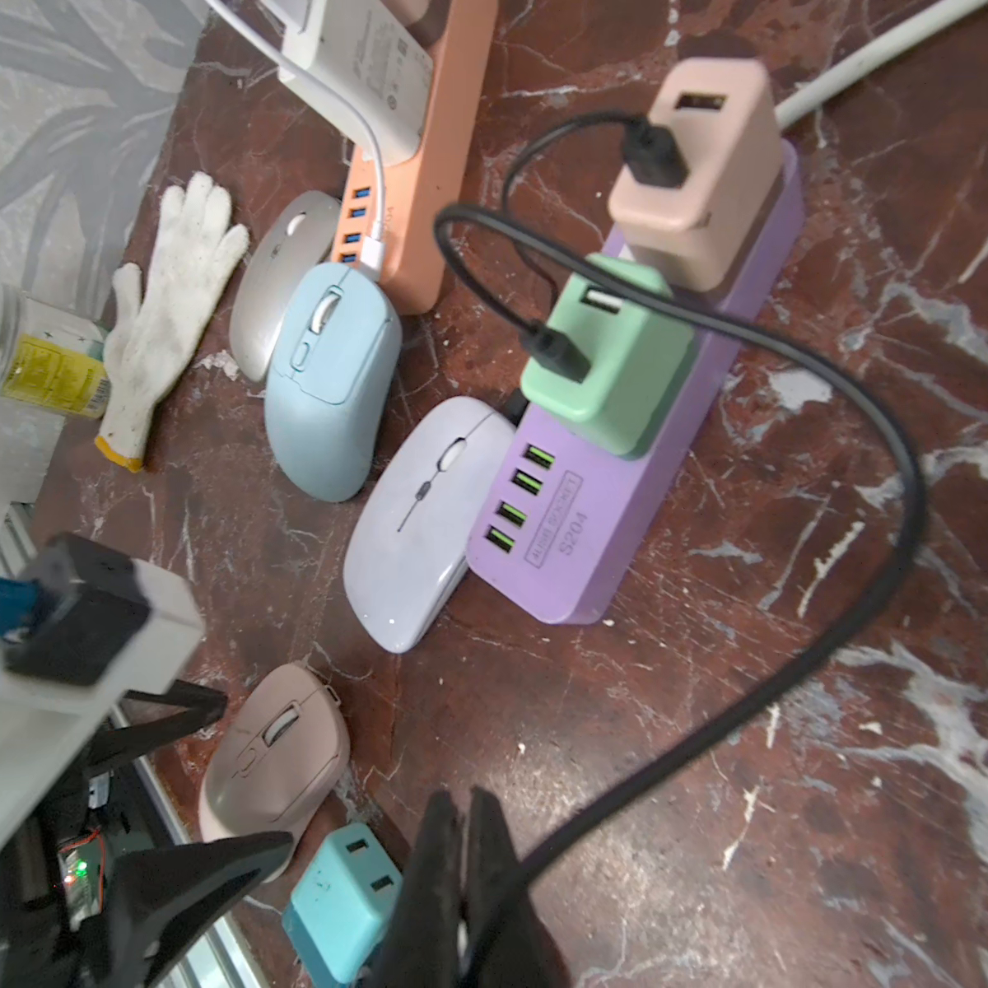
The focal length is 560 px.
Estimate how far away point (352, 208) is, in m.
0.280
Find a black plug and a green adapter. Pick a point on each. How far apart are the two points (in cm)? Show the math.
Black plug: at (650, 149), depth ≈ 12.8 cm
Green adapter: at (633, 344), depth ≈ 13.8 cm
Offset across the image ≈ 3.9 cm
Depth offset = 13.8 - 12.8 = 1.0 cm
Straight-line distance = sqrt(offset across the image^2 + depth offset^2) = sqrt(3.9^2 + 1.0^2) = 4.0 cm
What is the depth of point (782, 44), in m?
0.202
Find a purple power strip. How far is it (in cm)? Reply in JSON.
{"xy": [594, 505], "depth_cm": 18.5}
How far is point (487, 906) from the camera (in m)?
0.069
